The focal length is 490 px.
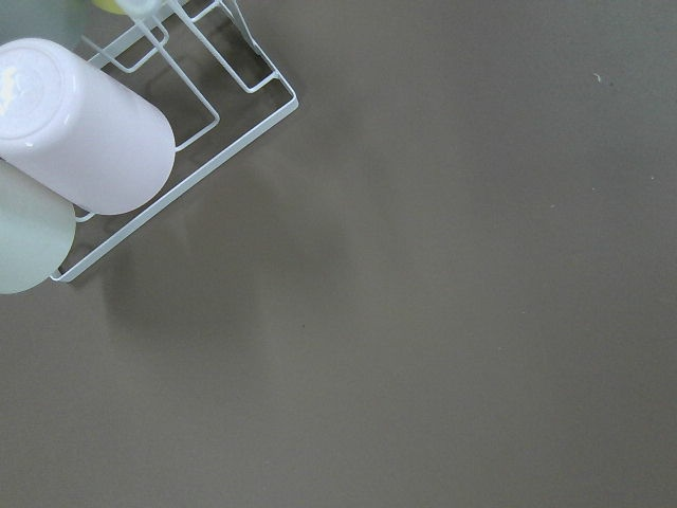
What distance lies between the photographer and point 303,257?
0.366 m

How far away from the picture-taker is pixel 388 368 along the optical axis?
1.152ft

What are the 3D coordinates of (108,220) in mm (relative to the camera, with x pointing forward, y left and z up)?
(378, 177, 28)

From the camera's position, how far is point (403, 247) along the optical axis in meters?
0.361

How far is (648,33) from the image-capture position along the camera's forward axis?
36.9 centimetres

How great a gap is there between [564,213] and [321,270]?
181mm

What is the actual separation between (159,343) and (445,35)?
319 millimetres

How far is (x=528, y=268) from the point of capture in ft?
1.159

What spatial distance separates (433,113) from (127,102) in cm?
21.8

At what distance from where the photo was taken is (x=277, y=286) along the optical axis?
14.33 inches

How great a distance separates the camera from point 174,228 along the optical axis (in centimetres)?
37.5

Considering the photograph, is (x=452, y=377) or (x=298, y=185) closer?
(x=452, y=377)

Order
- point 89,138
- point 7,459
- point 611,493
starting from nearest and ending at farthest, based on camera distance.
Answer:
point 89,138 < point 611,493 < point 7,459

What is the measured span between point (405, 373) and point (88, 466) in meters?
0.240

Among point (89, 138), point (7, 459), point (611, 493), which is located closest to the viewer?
point (89, 138)

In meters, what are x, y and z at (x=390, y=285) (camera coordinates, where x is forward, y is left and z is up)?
(0.358, -0.038, -0.021)

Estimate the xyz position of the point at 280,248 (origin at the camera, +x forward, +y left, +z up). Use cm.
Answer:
(36.8, 4.3, 0.7)

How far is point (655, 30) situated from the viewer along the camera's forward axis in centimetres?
36.9

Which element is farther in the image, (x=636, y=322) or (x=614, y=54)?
(x=614, y=54)

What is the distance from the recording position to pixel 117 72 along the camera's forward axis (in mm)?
393

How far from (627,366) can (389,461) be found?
0.178 meters

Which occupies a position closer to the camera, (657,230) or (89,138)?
(89,138)

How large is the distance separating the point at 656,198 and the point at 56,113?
379mm
